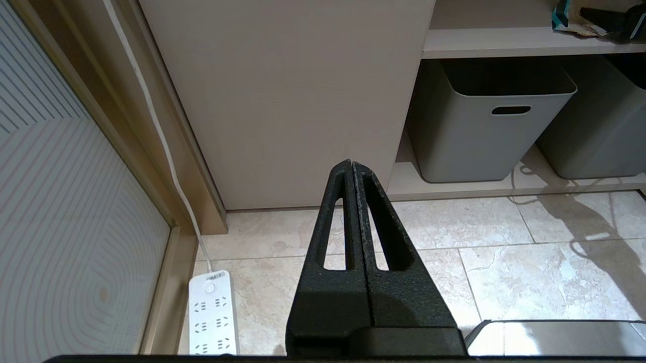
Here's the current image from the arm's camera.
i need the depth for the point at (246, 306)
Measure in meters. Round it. 0.72 meters
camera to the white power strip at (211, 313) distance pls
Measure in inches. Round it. 27 inches
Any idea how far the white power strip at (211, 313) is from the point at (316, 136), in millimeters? 424 millimeters
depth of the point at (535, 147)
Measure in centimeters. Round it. 94 centimeters
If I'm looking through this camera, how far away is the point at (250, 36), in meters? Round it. 0.47 meters
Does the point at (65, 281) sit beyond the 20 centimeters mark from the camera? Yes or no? yes
